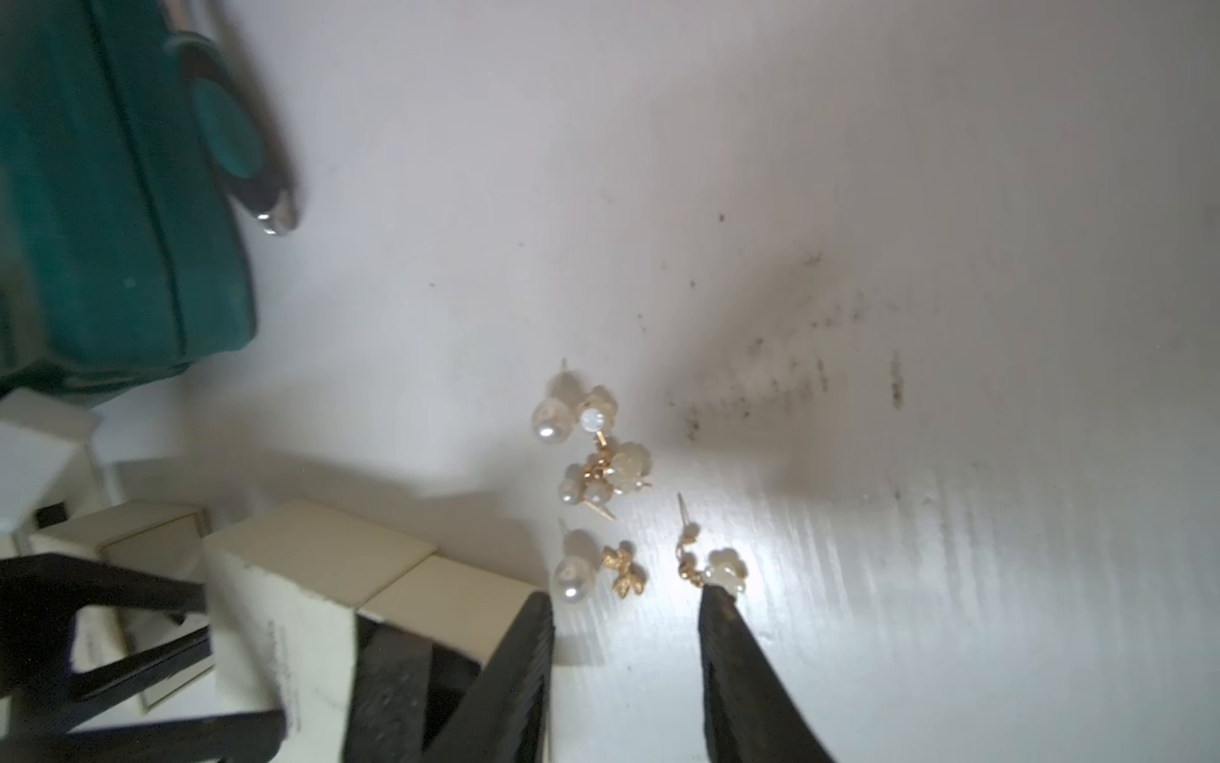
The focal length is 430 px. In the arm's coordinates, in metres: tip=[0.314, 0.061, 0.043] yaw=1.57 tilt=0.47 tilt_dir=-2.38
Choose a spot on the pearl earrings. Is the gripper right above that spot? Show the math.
Pearl earrings: at (610, 469)
Going straight down, the gripper lands at: (653, 544)
Gap right in the picture ≈ -0.013 m
Gap up in the picture ≈ 0.022 m
Picture right, in the arm's axes = (cos(yaw), sin(yaw)) = (cos(1.57), sin(1.57)) = (0.001, 1.000)
Picture up, in the arm's axes = (-sin(yaw), cos(yaw)) = (-1.000, 0.001)
Move = gap right × picture right + gap up × picture up = -0.013 × (0.001, 1.000) + 0.022 × (-1.000, 0.001) = (-0.022, -0.013) m
New position = tip + move = (0.314, 0.061) + (-0.022, -0.013) = (0.292, 0.048) m
Distance to move = √((-0.022)² + (-0.013)²) = 0.026 m
Lined up (within 0.02 m)? 0.026 ≥ 0.02, so no
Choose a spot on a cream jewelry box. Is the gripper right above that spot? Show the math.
Cream jewelry box: at (318, 548)
Going straight down, the gripper lands at: (653, 544)
Gap right in the picture ≈ -0.122 m
Gap up in the picture ≈ -0.016 m
Picture right, in the arm's axes = (cos(yaw), sin(yaw)) = (cos(1.57), sin(1.57)) = (0.001, 1.000)
Picture up, in the arm's axes = (-sin(yaw), cos(yaw)) = (-1.000, 0.001)
Move = gap right × picture right + gap up × picture up = -0.122 × (0.001, 1.000) + (-0.016) × (-1.000, 0.001) = (0.016, -0.122) m
New position = tip + move = (0.314, 0.061) + (0.016, -0.122) = (0.330, -0.061) m
Distance to move = √(0.016² + (-0.122)²) = 0.123 m
Lined up (within 0.02 m)? 0.123 ≥ 0.02, so no
